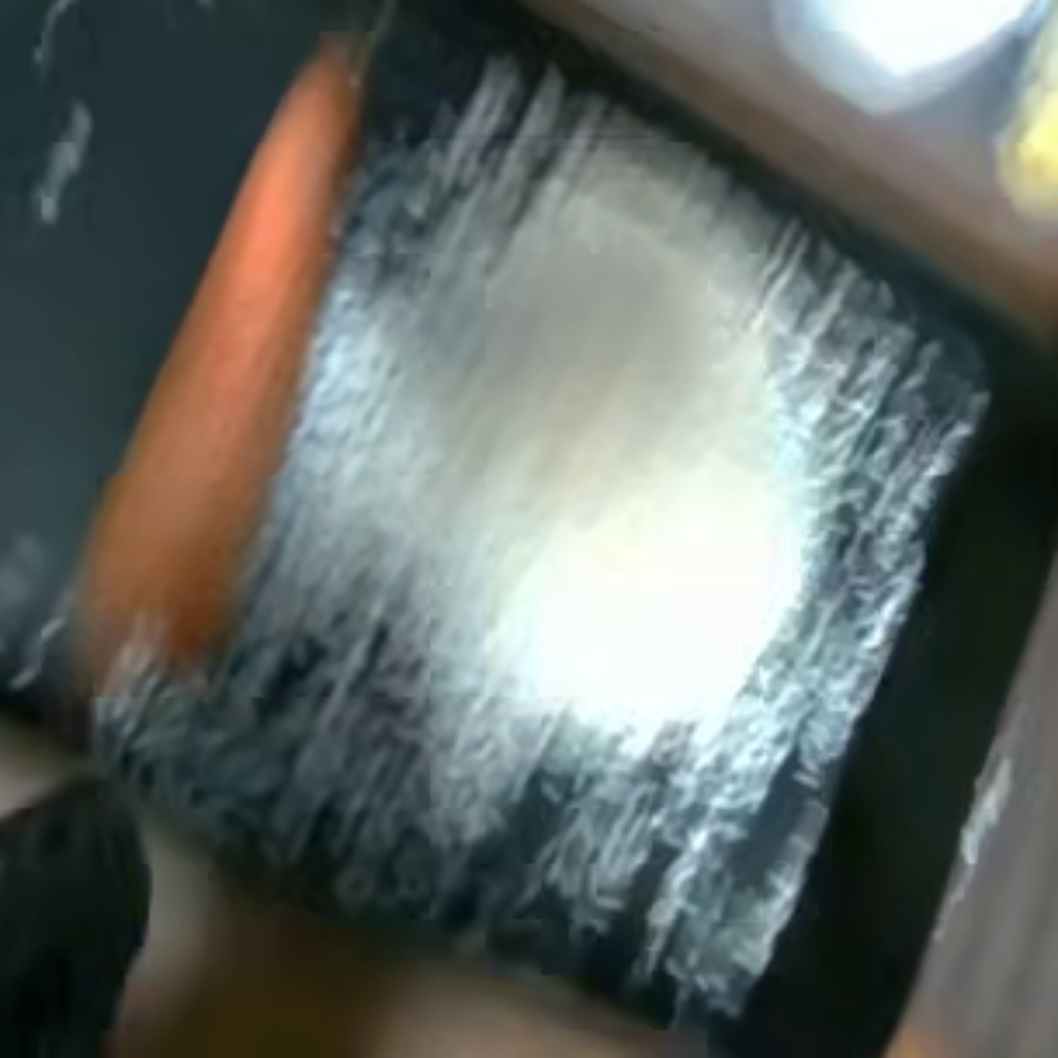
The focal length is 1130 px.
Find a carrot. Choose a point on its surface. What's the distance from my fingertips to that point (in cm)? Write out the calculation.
Where the fingertips would meet: at (648, 834), depth: about 9.5 cm
Carrot: at (220, 383), depth: about 21.5 cm
Forward = object depth - fingertip depth = 21.5 - 9.5 = 12.0 cm
Right of the fingertips: about -8.3 cm
Down from the fingertips: about -4.4 cm
Total distance = sqrt(forward^2 + right^2 + down^2) = sqrt(12.0^2 + (-8.3)^2 + (-4.4)^2) = 15.2 cm
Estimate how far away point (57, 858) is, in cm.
8.3
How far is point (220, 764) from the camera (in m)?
0.218
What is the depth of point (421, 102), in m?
0.261
